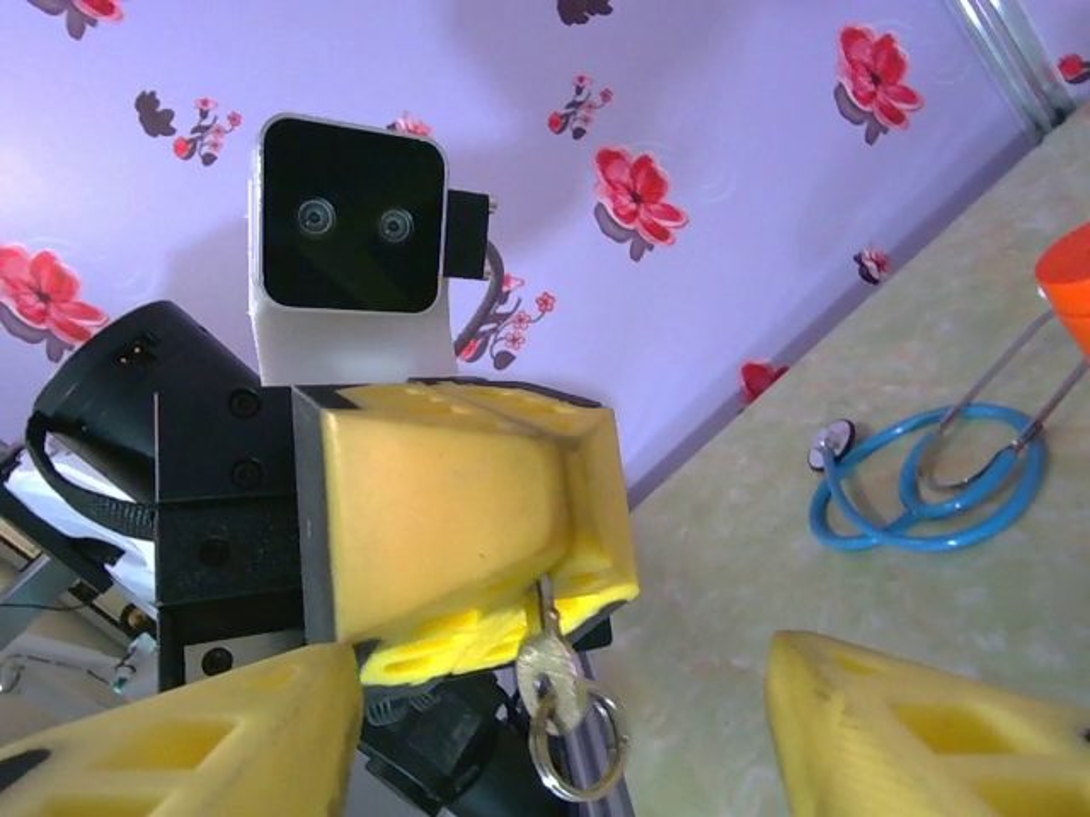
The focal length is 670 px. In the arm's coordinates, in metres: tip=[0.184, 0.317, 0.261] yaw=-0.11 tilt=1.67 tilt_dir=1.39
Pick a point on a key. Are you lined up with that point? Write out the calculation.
Key: pixel (549, 656)
Going straight down, the gripper lands at: (562, 669)
Offset right in the image ≈ 0.001 m
Offset up in the image ≈ -0.003 m
Image right, in the arm's axes = (cos(yaw), sin(yaw)) = (cos(-0.11), sin(-0.11)) = (0.994, -0.110)
Image up, in the arm's axes = (-sin(yaw), cos(yaw)) = (0.110, 0.994)
Move = offset right · image right + offset up · image up = 0.001 · (0.994, -0.110) + (-0.003) · (0.110, 0.994) = (0.001, -0.003) m
Target = tip + move = (0.184, 0.317) + (0.001, -0.003) = (0.185, 0.314) m
Distance to move = √(0.001² + (-0.003)²) = 0.003 m
Lined up (within 0.02 m)? 0.003 < 0.02, so yes
